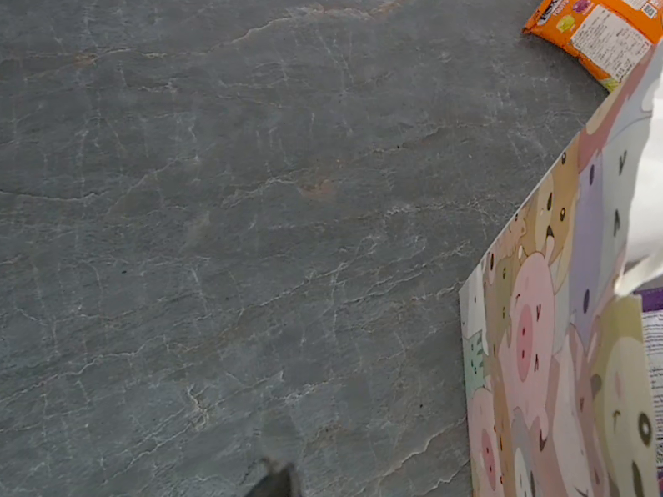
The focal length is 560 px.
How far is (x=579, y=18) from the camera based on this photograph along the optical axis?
0.42m

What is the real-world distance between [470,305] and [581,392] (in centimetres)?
19.8

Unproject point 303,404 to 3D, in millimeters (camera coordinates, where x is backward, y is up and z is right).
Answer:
(-365, -85, -11)

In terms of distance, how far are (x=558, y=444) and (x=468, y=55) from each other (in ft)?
1.15

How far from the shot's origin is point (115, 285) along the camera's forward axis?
394 millimetres

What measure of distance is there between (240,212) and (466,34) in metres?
0.23

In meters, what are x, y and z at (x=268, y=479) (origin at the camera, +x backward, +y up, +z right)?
(-0.101, -0.034, -0.008)

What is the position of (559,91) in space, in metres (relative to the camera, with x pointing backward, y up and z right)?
(-0.432, 0.123, 0.188)

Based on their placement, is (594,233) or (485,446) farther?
(485,446)

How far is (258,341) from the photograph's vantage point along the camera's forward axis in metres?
0.38

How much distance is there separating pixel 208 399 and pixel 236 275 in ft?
0.23

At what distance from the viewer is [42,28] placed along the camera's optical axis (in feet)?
1.50

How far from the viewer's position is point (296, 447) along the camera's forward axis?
358 millimetres

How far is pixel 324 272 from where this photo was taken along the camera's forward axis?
15.38 inches

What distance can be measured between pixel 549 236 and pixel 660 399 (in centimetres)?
16.1

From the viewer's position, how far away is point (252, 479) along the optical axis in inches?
13.98

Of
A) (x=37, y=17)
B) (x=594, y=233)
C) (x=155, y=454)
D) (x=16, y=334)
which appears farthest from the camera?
(x=37, y=17)

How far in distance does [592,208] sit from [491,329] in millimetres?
148

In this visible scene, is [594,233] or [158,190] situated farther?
[158,190]

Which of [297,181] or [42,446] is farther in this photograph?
[297,181]

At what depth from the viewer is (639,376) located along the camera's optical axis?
0.10 metres

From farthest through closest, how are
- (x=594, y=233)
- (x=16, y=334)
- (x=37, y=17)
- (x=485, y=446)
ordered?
(x=37, y=17) → (x=16, y=334) → (x=485, y=446) → (x=594, y=233)

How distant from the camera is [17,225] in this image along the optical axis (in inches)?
16.10
